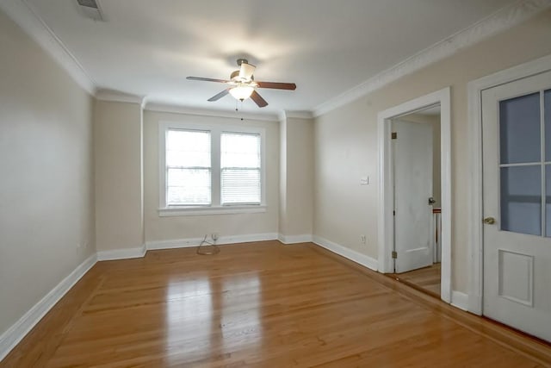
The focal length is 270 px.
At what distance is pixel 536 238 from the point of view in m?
2.12

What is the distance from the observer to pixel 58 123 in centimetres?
290

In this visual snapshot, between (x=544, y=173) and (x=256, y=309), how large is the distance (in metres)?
2.70

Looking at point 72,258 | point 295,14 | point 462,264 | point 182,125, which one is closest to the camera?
point 295,14

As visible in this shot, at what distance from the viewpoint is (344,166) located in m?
4.47

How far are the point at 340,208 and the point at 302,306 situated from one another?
2239 millimetres

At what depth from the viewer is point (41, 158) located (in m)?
2.56

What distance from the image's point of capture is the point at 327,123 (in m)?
4.98

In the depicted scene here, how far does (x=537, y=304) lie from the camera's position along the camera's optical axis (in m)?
2.11

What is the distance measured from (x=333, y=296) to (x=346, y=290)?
0.81 feet

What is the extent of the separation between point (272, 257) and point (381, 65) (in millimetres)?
3228

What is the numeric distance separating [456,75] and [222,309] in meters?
3.29

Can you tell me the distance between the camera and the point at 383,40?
266 cm

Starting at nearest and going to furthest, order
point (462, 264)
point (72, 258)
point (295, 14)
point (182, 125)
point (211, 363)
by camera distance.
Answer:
1. point (211, 363)
2. point (295, 14)
3. point (462, 264)
4. point (72, 258)
5. point (182, 125)

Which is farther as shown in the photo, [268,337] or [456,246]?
[456,246]

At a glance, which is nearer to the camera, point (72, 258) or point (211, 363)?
point (211, 363)

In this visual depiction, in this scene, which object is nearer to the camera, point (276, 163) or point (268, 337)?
point (268, 337)

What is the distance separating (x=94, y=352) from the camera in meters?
1.98

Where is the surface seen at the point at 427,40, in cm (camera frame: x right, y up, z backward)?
(151, 143, -265)

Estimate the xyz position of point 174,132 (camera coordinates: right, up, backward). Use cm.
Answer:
(-192, 98, -506)

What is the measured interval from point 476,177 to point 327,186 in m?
2.68

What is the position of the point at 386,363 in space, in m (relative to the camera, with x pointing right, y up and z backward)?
(0.78, -1.25, -1.87)

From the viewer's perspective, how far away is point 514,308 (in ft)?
7.37
